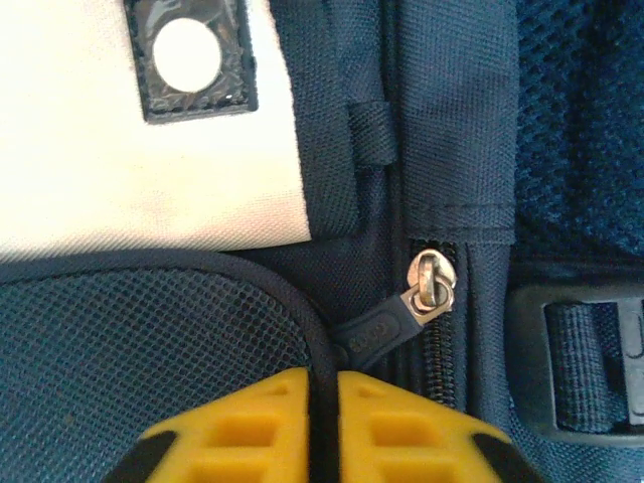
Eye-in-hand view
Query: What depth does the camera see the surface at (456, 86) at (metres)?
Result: 0.083 metres
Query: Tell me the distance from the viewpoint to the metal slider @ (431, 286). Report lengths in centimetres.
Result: 8.6 centimetres
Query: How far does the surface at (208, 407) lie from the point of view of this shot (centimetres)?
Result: 7.2 centimetres
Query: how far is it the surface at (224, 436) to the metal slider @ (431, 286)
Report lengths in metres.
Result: 0.050 metres
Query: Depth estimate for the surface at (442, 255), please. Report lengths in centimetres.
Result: 8.7 centimetres
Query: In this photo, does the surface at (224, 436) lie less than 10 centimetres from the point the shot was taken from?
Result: yes
